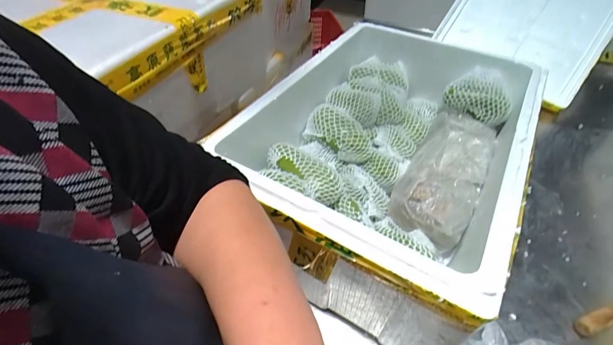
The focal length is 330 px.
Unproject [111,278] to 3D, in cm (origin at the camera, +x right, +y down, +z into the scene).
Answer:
(-10.2, 5.6, 17.4)

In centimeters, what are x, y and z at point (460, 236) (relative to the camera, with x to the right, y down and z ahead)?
(22.6, 9.4, 48.6)

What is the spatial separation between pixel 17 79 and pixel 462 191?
1.692 ft

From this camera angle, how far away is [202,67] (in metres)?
0.596

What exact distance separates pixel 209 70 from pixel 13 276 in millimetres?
605

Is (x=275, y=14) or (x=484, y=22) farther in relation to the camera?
(x=484, y=22)

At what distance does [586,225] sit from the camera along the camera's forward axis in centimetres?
60.1

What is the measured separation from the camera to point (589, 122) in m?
0.827

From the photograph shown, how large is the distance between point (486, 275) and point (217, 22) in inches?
21.99

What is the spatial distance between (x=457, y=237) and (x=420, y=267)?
196 mm

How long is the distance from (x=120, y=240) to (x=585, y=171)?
2.845 ft

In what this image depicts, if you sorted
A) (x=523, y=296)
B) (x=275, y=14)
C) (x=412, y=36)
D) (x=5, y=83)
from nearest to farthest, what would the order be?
(x=5, y=83), (x=523, y=296), (x=412, y=36), (x=275, y=14)

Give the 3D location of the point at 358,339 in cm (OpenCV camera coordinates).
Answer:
(7.1, 23.0, 45.4)

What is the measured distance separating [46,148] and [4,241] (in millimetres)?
45

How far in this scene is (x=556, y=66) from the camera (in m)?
0.906

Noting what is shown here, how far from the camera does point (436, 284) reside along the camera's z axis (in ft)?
1.024

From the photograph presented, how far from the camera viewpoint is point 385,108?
660 millimetres

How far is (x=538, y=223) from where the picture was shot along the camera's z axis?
0.602 meters

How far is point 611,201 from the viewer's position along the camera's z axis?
2.099 feet

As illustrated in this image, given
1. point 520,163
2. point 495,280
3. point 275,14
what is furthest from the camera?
point 275,14

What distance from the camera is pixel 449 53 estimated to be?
2.397 ft

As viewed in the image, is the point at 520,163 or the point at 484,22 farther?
the point at 484,22

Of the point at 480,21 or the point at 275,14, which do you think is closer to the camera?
the point at 275,14
